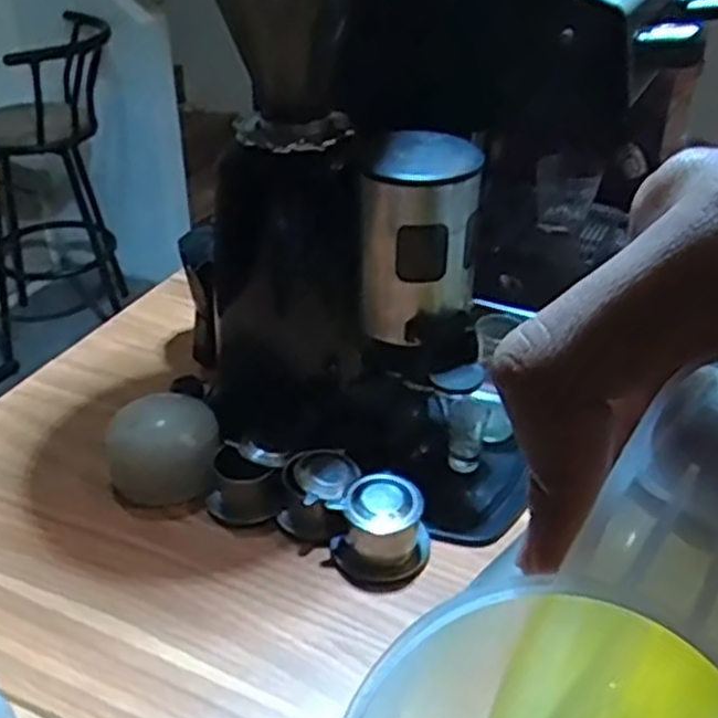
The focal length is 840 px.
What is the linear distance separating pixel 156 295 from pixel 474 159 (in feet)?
1.96

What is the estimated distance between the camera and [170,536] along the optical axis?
2.688ft

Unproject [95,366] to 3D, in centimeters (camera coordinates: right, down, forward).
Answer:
(-33.4, 0.9, 107.5)

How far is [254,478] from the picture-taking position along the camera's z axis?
2.717 ft

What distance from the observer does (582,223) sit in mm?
1079

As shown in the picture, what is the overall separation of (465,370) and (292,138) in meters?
0.27

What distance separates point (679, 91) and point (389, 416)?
2.481ft

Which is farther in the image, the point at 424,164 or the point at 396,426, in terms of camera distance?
the point at 396,426

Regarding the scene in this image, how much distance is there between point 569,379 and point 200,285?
87.2 centimetres

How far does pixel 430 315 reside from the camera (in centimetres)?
79.3

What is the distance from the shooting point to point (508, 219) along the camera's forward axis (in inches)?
41.43

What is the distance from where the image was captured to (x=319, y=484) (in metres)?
0.79

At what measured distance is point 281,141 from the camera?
779 mm

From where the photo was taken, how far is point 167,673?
69.3cm

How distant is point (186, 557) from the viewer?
31.39 inches

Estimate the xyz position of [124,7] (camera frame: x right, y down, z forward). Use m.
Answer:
(-0.732, -1.098, 2.622)

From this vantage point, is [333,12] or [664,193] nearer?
[664,193]

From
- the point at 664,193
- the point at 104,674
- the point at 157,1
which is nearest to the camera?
the point at 664,193

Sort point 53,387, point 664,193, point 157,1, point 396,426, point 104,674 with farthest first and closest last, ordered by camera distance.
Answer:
point 157,1 > point 53,387 > point 396,426 > point 104,674 > point 664,193

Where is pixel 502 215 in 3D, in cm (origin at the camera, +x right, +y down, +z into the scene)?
(17.9, -17.9, 104.7)

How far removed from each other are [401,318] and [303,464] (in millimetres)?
177

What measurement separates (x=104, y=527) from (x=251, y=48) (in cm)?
47.3
